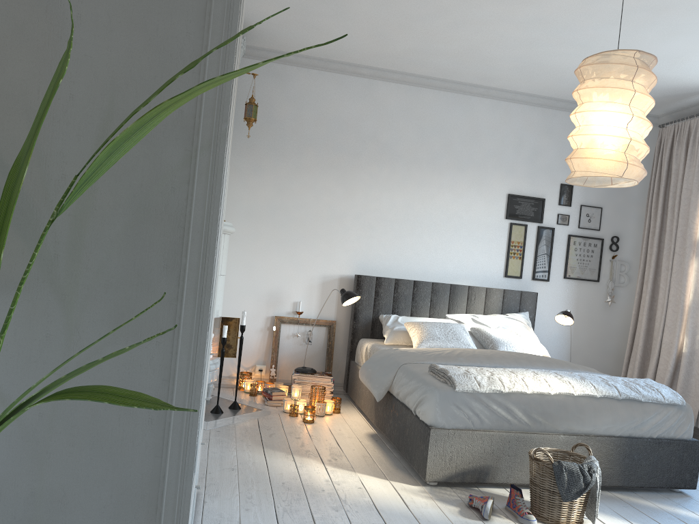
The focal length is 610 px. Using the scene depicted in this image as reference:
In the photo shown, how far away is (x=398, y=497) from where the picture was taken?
2995mm

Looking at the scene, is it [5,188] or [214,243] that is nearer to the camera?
[5,188]

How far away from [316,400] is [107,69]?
3465 mm

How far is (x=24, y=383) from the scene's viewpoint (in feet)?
4.32

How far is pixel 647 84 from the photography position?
2.53 m

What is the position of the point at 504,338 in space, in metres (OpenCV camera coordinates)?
(1.21, 0.51, 4.73)

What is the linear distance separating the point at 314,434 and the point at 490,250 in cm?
253

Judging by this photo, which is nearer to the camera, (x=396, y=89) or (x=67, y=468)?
(x=67, y=468)

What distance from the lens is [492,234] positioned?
5525 mm

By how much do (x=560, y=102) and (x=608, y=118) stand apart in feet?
10.7

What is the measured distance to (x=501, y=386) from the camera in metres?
3.24

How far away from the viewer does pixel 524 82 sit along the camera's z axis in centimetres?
515

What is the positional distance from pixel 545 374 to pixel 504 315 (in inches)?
71.3

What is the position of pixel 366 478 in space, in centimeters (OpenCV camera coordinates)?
(9, 109, 321)

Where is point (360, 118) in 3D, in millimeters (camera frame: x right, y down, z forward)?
(92, -1341, 5244)

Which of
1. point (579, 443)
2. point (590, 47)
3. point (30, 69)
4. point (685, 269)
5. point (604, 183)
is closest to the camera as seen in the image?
point (30, 69)

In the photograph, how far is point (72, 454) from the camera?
4.40 feet

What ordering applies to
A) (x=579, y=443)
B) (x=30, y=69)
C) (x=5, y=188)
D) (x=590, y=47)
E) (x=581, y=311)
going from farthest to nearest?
(x=581, y=311), (x=590, y=47), (x=579, y=443), (x=30, y=69), (x=5, y=188)

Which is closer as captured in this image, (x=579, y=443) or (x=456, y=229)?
(x=579, y=443)

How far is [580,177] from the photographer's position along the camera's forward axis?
8.47 ft

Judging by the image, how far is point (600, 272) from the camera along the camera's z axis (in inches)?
226

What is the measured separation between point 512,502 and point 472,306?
2.55 metres

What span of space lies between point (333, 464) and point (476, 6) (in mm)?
2920
